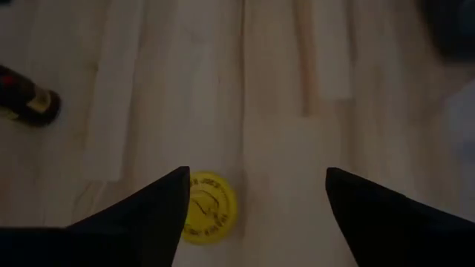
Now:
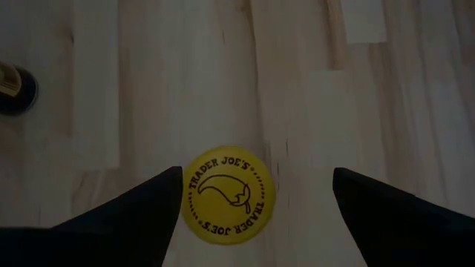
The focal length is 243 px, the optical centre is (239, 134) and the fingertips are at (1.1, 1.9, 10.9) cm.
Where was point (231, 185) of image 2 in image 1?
[205, 199]
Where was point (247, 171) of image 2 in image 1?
[218, 190]
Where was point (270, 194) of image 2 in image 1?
[234, 209]
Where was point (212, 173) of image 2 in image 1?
[193, 189]
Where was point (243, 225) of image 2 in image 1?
[210, 229]
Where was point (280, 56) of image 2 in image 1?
[264, 102]
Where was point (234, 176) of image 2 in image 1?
[209, 192]
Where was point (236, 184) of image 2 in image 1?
[209, 199]
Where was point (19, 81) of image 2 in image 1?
[49, 101]
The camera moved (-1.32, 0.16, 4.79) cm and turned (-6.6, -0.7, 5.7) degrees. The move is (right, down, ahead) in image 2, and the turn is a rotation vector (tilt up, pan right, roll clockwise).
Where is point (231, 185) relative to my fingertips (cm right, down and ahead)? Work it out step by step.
Match in image 1: (205, 199)
Lens distortion: small, but there's too little parallax to triangulate reliably
Depth by eye ≈ 11.9 cm
Right of the camera = (x − centre x) × depth ÷ focal length = (231 − 239) × 11.9 ÷ 243 = -0.4 cm
Down from the camera = (y − centre y) × depth ÷ focal length = (185 − 134) × 11.9 ÷ 243 = 2.5 cm
From the fingertips = (right, down, depth) − fingertips = (-0.4, 2.5, 11.9) − (1.1, 1.9, 10.9) = (-1.5, 0.6, 1.0) cm
Between the fingers? maybe
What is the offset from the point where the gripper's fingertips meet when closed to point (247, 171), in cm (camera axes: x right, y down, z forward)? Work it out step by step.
Match in image 1: (218, 190)
Lens distortion: small
Without the rotation = (218, 190) rotated by (6.6, 0.7, -5.7) degrees = (226, 163)
Shift in x = 226 − 247 = -21 px
Pixels from centre = 226 − 239 = -13 px
Depth = (focal length × move right − pixels from centre × move ahead) ÷ shift = (243 × (-1.32) − (-13) × 4.79) ÷ (-21) = (-320.76 − (-62.27)) ÷ (-21) = -258.49 ÷ (-21) = 12.3 cm
Right of the camera = (x − centre x) × depth ÷ focal length = (247 − 239) × 12.3 ÷ 243 = 0.4 cm
Down from the camera = (y − centre y) × depth ÷ focal length = (171 − 134) × 12.3 ÷ 243 = 1.9 cm
From the fingertips = (right, down, depth) − fingertips = (0.4, 1.9, 12.3) − (1.1, 1.9, 10.9) = (-0.7, 0.0, 1.4) cm
Between the fingers? maybe
